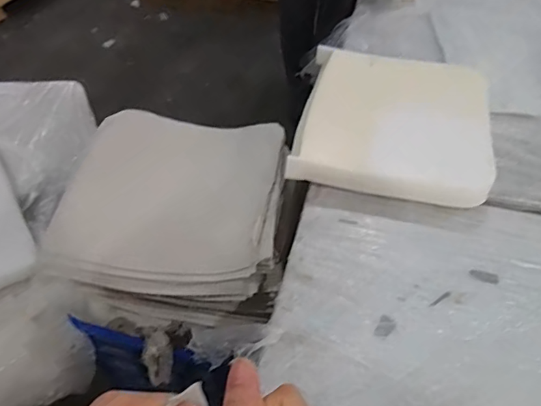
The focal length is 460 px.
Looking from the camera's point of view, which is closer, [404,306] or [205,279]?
[404,306]

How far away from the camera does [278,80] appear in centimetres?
219.5

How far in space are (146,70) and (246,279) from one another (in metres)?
1.793

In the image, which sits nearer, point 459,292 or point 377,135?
point 459,292

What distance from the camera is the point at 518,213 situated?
0.940 meters

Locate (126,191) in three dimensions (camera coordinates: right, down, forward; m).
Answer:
(-0.323, -0.025, 1.042)

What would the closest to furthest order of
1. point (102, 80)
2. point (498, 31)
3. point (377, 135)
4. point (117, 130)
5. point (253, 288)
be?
point (253, 288) → point (377, 135) → point (117, 130) → point (498, 31) → point (102, 80)

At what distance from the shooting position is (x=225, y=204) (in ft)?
3.460

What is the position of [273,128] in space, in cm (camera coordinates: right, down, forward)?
(0.8, -19.6, 121.4)

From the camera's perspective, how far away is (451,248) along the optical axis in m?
0.888

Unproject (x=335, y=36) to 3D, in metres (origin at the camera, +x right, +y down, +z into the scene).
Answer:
(0.209, -0.533, 1.478)

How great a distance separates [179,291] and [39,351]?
0.376 metres

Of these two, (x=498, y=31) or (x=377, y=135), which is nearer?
(x=377, y=135)

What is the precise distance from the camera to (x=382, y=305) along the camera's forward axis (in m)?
0.809

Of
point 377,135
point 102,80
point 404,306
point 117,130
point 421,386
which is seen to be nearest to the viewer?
point 421,386

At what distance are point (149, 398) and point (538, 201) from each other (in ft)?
3.050

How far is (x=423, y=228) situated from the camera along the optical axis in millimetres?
919

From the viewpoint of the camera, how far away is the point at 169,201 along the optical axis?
3.434 feet

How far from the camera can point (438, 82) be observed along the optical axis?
45.22 inches

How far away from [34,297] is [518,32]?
156.4 centimetres

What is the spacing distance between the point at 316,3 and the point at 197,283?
1.262 m

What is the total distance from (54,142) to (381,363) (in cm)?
119.3

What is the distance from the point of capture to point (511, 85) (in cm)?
120.1
